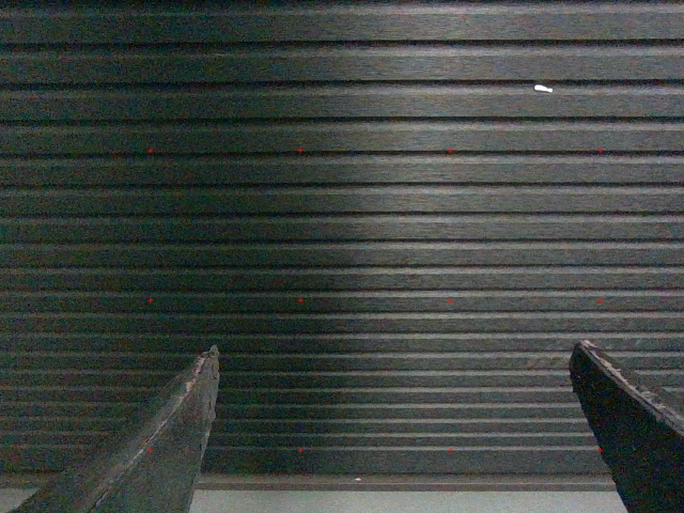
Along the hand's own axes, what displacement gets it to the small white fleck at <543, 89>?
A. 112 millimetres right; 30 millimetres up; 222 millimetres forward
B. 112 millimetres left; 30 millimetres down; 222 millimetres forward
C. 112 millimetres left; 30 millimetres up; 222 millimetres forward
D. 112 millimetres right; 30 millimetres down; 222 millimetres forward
A.
